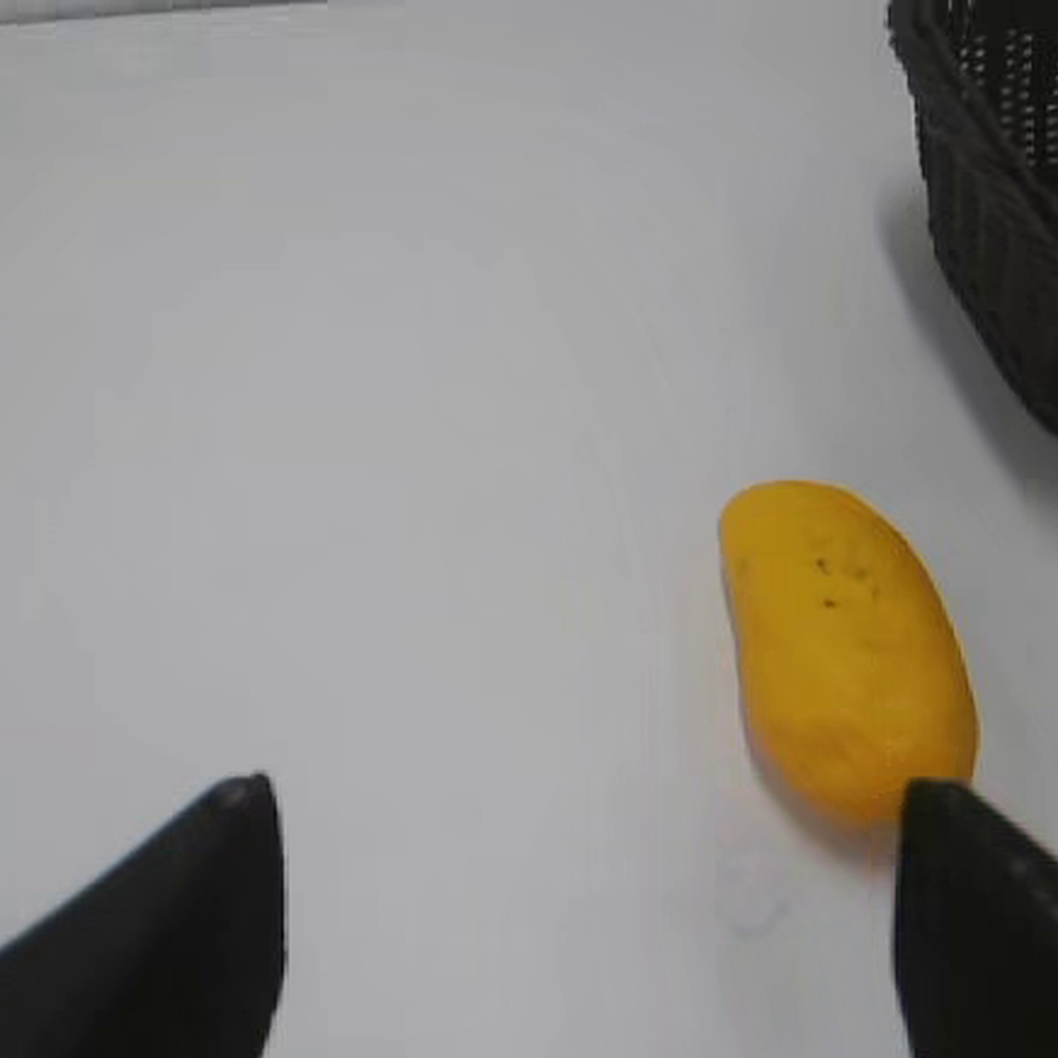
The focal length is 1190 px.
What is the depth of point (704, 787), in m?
0.35
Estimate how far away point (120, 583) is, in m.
0.39
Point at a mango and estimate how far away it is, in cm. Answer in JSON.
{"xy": [845, 646], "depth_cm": 32.2}
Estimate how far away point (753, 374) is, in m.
0.46
